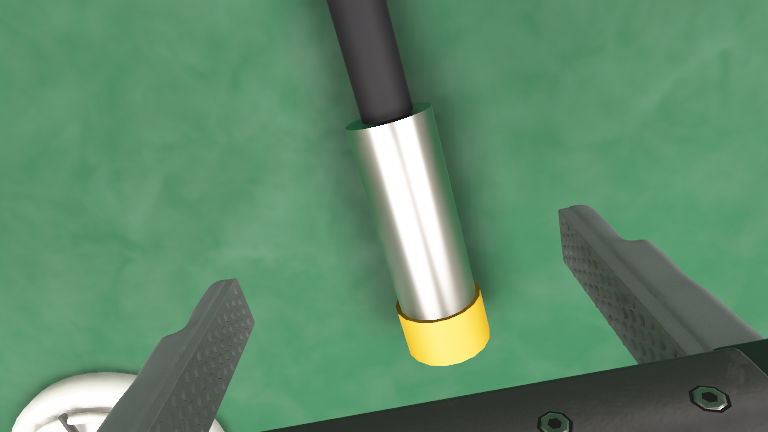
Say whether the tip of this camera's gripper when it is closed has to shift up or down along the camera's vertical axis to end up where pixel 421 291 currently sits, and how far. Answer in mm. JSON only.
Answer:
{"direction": "down", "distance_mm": 30}

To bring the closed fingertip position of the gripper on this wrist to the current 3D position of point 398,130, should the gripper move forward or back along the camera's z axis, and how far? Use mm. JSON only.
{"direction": "forward", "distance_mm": 97}

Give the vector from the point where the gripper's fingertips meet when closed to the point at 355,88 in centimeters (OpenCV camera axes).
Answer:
(-2.1, -9.2, 10.7)

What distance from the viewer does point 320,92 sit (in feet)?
1.004

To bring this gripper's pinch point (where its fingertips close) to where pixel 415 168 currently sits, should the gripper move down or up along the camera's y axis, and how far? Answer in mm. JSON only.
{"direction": "up", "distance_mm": 46}

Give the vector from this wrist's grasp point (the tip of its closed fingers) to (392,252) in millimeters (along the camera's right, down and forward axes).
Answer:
(0, 5, 133)

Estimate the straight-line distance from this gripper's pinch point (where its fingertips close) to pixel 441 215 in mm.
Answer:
126

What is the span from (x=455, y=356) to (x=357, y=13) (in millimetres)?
218

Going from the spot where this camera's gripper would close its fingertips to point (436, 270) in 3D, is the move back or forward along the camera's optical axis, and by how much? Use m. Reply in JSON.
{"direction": "forward", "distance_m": 0.129}

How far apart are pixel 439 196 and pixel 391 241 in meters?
0.041

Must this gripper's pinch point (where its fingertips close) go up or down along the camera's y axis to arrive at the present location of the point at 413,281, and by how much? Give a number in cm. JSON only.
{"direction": "down", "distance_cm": 2.3}

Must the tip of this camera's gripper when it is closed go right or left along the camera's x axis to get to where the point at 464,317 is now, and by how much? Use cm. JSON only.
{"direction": "right", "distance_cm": 4.7}

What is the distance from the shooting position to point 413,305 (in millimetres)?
307

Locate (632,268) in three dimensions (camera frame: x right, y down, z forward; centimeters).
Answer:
(6.0, 1.3, 11.5)

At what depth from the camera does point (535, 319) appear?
1.220 ft

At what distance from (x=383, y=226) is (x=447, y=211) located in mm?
40

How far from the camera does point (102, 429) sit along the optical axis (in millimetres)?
107

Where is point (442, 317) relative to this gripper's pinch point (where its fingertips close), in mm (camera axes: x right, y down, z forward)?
(33, 47, 141)

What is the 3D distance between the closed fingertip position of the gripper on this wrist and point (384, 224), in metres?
0.127

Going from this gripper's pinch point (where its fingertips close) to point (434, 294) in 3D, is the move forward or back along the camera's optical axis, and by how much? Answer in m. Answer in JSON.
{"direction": "forward", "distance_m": 0.135}
